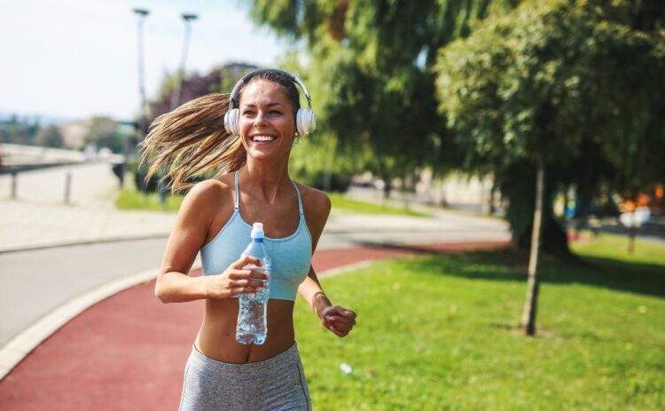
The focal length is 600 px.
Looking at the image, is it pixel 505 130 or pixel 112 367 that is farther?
pixel 505 130

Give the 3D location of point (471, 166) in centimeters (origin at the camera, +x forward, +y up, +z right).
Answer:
(1397, 91, 323)

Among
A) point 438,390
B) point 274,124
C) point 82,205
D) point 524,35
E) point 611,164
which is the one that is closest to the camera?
point 274,124

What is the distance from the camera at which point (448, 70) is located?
24.3 ft

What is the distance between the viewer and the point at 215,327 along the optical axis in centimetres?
226

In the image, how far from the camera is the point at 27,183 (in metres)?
26.3

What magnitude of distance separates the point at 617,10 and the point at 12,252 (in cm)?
1003

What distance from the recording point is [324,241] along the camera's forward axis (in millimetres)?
16906

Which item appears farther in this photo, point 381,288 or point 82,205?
point 82,205

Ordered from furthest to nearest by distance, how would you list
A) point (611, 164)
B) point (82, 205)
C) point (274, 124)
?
point (82, 205) > point (611, 164) > point (274, 124)

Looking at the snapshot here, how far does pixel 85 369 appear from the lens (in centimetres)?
514

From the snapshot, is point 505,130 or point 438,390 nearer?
point 438,390

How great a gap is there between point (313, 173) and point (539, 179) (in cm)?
837

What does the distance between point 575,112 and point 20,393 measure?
6.11m

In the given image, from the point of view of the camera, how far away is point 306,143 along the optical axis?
14266 millimetres

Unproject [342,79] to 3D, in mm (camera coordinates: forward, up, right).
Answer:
(13352, 2802, 227)

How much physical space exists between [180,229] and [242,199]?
258 mm

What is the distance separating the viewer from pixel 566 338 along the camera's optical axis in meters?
7.43

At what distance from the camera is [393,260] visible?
45.3ft

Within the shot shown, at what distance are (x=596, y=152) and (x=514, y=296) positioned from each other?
493 centimetres

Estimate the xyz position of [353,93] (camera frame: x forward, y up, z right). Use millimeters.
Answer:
(13539, 2521, 470)

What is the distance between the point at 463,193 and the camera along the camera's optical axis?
60125mm

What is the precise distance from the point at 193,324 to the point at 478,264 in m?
9.13
